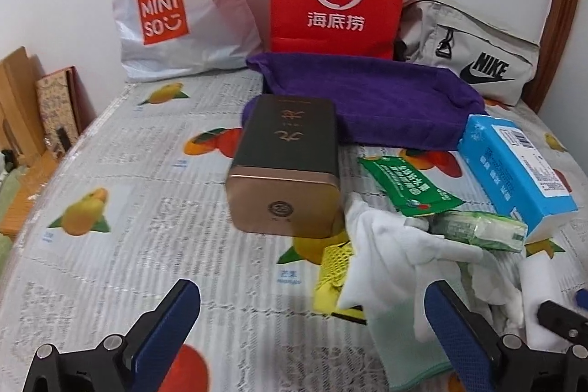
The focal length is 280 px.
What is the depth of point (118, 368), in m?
0.053
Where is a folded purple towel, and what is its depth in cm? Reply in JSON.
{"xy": [373, 101], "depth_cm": 38.3}
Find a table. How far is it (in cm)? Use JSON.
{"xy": [90, 252], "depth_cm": 19.1}
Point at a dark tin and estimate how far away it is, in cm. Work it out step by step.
Pixel: (288, 165)
Endpoints: (230, 166), (338, 166)
Size in the image = 338 - 230 = 108 px
Actual size ≈ 7.5 cm
Depth = focal length · actual size / size in the image = 280 · 7.5 / 108 = 19.4 cm
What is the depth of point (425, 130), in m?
0.305
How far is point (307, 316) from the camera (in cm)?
18.5
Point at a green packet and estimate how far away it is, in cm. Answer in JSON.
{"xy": [409, 188], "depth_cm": 23.1}
